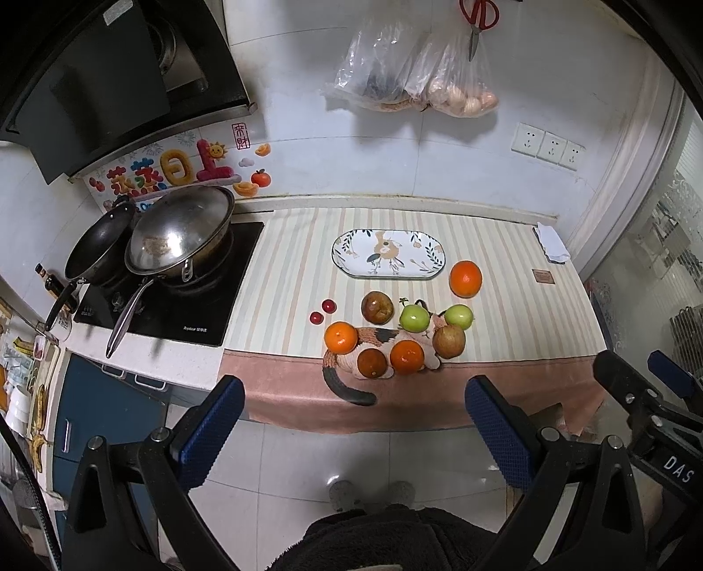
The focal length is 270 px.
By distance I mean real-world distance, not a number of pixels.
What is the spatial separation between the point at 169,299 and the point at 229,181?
14.96 inches

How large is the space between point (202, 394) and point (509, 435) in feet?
1.501

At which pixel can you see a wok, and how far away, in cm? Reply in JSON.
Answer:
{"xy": [178, 235], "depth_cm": 40.7}

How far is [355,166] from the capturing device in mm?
622

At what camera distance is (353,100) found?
470mm

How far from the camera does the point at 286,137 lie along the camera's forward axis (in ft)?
1.829

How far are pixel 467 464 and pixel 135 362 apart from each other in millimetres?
1221

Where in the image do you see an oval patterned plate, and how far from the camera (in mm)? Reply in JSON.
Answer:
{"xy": [389, 254], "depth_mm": 521}

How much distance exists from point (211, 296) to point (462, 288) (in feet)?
1.526

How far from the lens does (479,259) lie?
0.527 metres

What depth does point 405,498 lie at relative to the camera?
33.24 inches

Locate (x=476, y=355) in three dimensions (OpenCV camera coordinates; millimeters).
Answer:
(196, 93, 395)

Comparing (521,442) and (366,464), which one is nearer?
(521,442)

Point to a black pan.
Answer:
[99,248]

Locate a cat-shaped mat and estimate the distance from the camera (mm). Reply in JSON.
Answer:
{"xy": [345, 391], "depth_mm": 365}

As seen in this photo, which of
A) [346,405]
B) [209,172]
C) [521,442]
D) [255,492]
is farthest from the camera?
[255,492]

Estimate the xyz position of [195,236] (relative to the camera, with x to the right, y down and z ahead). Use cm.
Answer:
(-28.9, -11.3, 42.0)

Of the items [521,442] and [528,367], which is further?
[528,367]

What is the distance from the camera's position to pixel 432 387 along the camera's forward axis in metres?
0.367

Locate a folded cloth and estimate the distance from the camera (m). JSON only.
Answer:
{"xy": [552, 243], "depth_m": 0.569}

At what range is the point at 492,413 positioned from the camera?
0.087m

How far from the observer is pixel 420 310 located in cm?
41.0
